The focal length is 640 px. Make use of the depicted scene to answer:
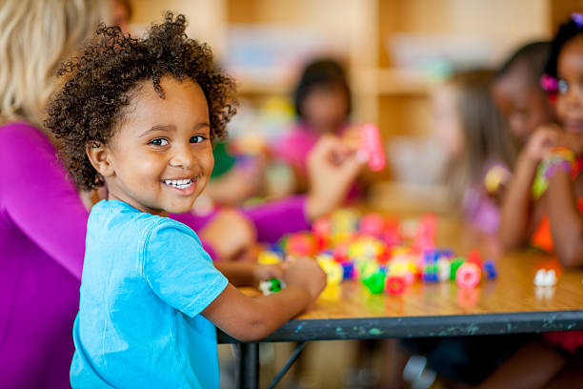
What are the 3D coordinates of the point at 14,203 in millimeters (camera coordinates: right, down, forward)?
(-439, 14, 1009)

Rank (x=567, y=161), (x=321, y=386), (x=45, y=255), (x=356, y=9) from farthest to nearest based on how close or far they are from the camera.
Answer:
(x=356, y=9)
(x=321, y=386)
(x=567, y=161)
(x=45, y=255)

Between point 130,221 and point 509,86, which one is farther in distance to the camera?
point 509,86

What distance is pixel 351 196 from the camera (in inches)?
106

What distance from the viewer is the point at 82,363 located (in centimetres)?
92

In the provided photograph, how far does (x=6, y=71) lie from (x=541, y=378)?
118 cm

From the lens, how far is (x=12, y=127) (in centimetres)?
109

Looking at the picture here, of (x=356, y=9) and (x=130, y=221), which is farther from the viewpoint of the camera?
(x=356, y=9)

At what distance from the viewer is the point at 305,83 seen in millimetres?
2951

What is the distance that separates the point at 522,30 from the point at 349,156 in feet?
7.26

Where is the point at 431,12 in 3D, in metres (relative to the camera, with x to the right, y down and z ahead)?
(0.83, -1.07, 3.76)

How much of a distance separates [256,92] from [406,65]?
34.2 inches

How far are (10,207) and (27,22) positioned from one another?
1.20ft

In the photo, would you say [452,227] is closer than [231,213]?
No

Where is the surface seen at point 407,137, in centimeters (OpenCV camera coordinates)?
(69, -34, 379)

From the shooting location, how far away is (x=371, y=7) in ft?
11.5

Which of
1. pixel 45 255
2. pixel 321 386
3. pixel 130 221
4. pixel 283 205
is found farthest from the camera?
pixel 321 386

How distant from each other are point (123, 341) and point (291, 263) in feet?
1.07

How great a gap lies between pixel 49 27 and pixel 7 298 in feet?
1.62

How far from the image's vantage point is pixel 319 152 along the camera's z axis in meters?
1.72

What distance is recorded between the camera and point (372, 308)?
1003 millimetres

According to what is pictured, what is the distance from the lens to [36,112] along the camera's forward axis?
3.72 ft

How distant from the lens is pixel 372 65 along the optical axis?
3.53m
